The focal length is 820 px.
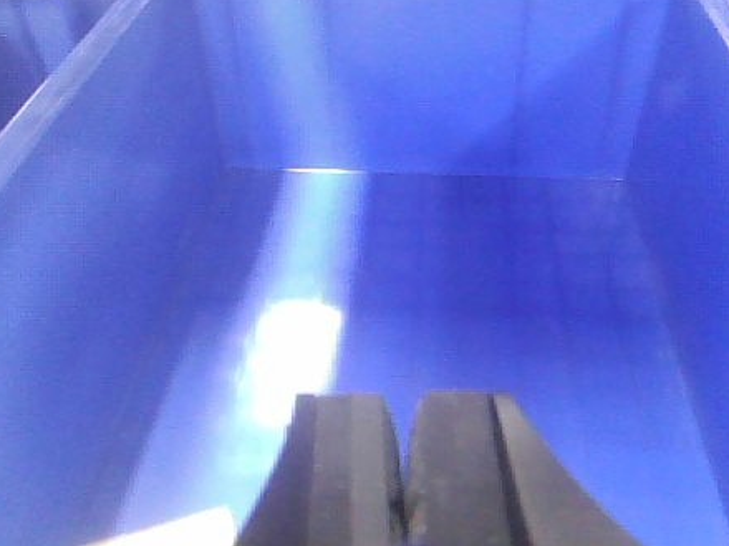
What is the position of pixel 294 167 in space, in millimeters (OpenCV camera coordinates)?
(-54, -80, 625)

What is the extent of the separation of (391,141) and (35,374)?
1.077ft

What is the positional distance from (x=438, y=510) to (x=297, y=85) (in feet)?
1.713

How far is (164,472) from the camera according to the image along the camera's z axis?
1.343ft

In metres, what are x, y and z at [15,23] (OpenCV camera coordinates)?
(-0.196, -0.141, 0.467)

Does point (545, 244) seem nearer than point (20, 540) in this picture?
No

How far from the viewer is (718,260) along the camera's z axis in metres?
0.414

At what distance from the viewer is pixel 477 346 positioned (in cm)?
47.5

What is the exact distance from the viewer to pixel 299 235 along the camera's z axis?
56.3 cm

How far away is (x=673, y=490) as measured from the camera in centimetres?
39.3

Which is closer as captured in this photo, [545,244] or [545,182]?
[545,244]

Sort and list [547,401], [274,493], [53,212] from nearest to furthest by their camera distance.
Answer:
[274,493] < [53,212] < [547,401]

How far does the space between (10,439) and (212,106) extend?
317mm

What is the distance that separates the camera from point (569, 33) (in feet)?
1.781

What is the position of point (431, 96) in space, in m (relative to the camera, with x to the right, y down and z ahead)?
(0.048, -0.126, 0.579)

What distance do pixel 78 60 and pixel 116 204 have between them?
7.4 centimetres

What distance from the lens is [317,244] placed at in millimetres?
554

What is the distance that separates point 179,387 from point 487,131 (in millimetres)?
286

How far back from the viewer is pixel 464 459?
3.84 inches

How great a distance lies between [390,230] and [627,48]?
0.204m

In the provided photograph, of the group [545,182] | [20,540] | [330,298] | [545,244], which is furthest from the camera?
[545,182]

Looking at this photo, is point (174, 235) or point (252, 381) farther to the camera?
point (174, 235)

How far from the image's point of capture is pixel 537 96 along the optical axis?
57.1cm
